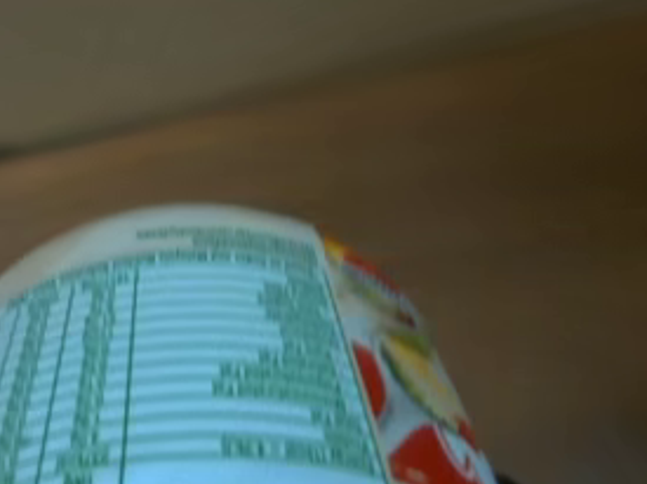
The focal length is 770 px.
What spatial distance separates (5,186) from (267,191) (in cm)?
12.3

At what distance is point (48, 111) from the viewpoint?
0.318 meters

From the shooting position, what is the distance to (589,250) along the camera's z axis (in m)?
0.375

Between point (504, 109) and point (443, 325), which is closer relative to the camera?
point (443, 325)

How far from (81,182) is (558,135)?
0.238 meters

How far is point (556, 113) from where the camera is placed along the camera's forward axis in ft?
1.342

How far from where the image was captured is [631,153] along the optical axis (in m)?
0.404

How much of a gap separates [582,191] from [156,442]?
0.355 metres

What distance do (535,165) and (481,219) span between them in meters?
0.044

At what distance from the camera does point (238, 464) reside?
6.4 cm

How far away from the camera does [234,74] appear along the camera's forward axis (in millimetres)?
343

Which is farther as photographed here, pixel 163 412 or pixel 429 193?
pixel 429 193

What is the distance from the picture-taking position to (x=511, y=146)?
1.297ft

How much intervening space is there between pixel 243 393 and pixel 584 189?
1.141 feet

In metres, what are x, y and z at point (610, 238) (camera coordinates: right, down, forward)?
(0.131, -0.002, 0.379)

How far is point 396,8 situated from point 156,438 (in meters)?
0.306

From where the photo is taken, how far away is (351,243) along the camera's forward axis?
0.357 metres

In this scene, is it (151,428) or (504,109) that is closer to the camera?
(151,428)

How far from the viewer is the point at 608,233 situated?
0.381 meters

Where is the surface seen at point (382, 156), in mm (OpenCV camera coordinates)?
(27, -42, 380)

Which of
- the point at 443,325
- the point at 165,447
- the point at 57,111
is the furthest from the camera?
the point at 443,325

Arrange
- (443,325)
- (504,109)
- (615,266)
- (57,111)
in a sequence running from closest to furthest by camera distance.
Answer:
(57,111)
(443,325)
(615,266)
(504,109)

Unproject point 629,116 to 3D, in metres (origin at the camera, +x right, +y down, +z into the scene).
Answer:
(0.153, -0.064, 0.415)
